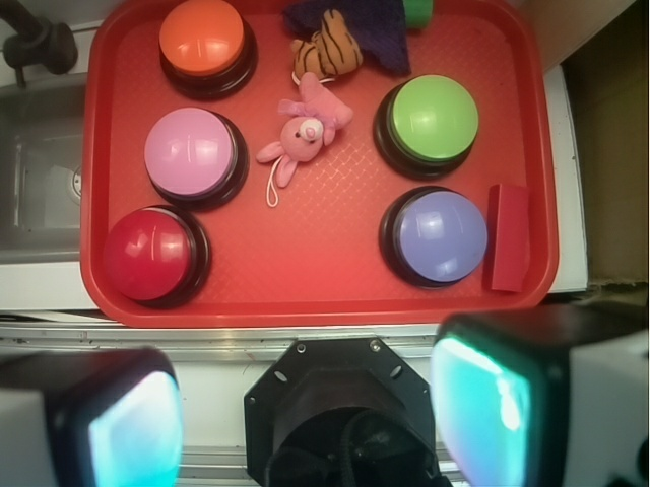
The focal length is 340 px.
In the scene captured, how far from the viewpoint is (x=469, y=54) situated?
29.6 cm

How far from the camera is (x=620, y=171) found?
0.848 feet

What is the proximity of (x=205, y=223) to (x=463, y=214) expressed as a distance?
0.21 m

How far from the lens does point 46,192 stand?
30.0 centimetres

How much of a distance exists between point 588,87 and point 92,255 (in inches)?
18.29

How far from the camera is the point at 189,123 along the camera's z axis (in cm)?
25.6

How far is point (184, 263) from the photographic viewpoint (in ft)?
0.83

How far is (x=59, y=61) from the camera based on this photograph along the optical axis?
285 millimetres

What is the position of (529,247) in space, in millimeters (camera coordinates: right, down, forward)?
(192, -1, 283)

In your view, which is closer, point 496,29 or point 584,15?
point 584,15

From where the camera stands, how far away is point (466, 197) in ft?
0.85

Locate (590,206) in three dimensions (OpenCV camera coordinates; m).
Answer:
(0.261, -0.039, 0.290)

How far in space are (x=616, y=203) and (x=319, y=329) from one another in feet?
0.91

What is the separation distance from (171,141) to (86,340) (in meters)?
0.19

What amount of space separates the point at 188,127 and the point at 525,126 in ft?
0.96

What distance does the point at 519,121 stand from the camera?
29.4 cm

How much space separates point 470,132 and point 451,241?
3.57 inches

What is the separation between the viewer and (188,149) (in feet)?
0.84

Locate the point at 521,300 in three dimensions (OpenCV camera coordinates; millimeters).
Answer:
(179, 44, 274)

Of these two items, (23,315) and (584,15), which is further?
(23,315)
